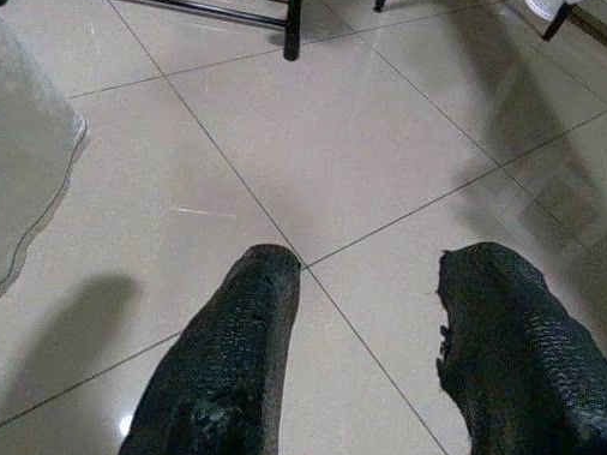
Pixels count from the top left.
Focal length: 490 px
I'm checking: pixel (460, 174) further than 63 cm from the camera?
yes
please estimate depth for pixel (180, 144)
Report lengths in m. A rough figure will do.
about 0.95 m
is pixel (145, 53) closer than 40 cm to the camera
no
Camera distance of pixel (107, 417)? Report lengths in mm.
about 667 mm
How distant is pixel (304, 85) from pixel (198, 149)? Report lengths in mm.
about 321 mm
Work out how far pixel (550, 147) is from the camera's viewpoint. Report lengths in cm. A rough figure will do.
about 117 cm
